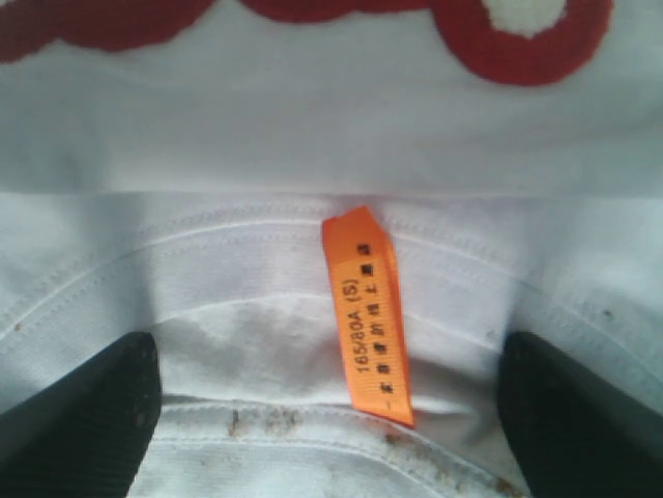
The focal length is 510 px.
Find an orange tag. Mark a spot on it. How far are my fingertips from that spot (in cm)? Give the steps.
Where the fingertips would meet: pixel (328, 364), depth ≈ 12.0 cm
Orange tag: pixel (367, 312), depth ≈ 10.6 cm
Forward = object depth - fingertip depth = 10.6 - 12.0 = -1.4 cm
Right of the fingertips ≈ 0.8 cm
Down from the fingertips ≈ -1.4 cm
Total distance = √(forward² + right² + down²) = √((-1.4)² + 0.8² + (-1.4)²) = 2.1 cm
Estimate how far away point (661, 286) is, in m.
0.110
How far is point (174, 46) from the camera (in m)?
0.109
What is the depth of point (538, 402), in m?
0.093
